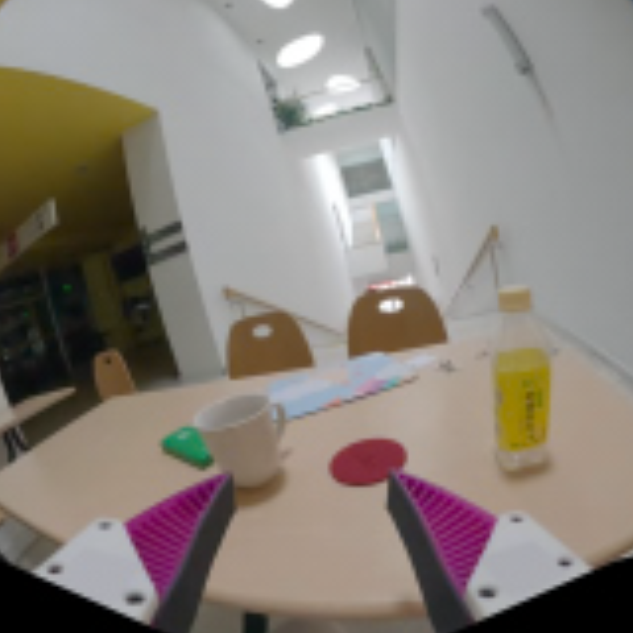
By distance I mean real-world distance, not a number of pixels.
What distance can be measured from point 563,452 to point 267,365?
3.932ft

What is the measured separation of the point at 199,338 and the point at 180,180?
1880 mm

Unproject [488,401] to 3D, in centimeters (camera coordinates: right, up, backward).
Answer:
(23.5, -11.1, -42.0)

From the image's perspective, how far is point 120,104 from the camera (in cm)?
260.7

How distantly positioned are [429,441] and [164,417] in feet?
1.863

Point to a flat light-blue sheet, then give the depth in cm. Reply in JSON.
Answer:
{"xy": [342, 397], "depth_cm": 57.0}

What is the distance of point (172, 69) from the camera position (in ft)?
10.391

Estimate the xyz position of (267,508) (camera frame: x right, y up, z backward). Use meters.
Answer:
(-0.052, -0.202, -0.324)

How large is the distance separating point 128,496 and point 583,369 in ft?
2.270

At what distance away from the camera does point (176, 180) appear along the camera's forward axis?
3442 millimetres

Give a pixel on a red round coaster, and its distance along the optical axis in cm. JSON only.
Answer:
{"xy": [369, 464], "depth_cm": 36.0}

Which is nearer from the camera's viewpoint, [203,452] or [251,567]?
[251,567]

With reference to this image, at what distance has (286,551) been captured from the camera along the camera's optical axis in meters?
0.253

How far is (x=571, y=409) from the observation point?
0.327 meters

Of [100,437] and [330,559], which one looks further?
[100,437]

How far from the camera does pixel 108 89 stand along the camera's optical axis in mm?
2303

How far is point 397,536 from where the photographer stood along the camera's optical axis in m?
0.243

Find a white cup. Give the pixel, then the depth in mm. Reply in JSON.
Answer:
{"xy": [243, 437], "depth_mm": 345}

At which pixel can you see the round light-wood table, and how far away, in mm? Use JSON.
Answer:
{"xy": [452, 464], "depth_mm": 317}

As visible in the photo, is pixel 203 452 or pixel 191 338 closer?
pixel 203 452

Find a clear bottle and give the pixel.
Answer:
(520, 393)

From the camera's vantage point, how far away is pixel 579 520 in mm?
174
